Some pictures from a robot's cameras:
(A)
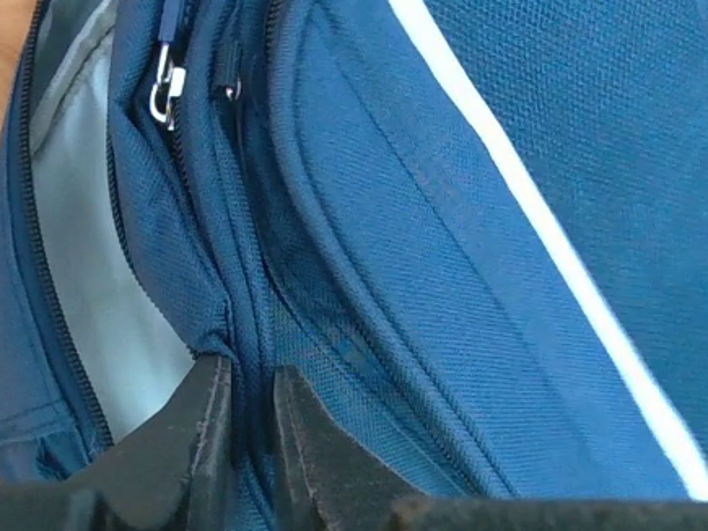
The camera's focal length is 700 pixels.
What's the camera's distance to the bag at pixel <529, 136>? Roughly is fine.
It's roughly 19 centimeters from the lens.
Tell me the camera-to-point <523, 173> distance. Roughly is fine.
It's about 19 centimeters away.
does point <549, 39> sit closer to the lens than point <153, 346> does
No.
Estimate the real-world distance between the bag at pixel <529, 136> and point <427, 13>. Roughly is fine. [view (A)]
The distance is about 4 centimeters.
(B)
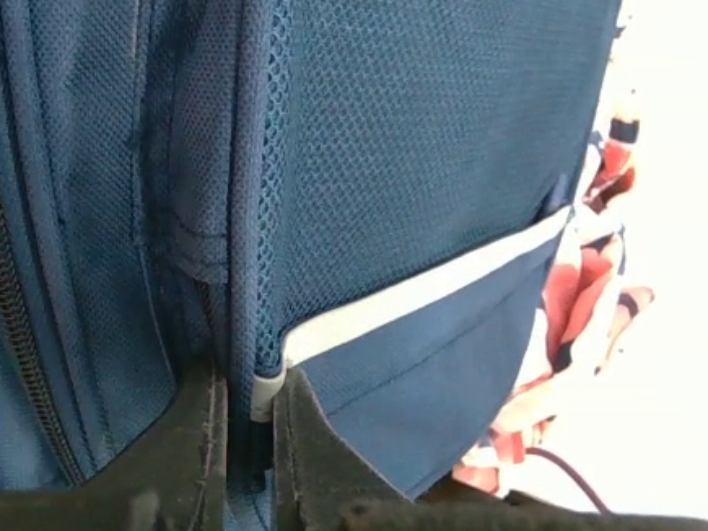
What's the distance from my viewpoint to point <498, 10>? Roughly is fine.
About 19 centimeters.
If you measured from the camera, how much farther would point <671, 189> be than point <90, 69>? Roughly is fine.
It's 55 centimeters farther away.
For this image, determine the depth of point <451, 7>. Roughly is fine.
16 centimeters or so.
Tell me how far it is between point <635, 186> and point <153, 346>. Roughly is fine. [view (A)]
Roughly 14 centimeters.
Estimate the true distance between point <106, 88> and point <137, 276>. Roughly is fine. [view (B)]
approx 3 centimeters
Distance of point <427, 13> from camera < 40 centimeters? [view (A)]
Yes.
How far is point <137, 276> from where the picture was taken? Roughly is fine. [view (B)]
About 13 centimeters from the camera.
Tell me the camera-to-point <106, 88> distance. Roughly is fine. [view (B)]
The camera is 11 centimeters from point <106, 88>.
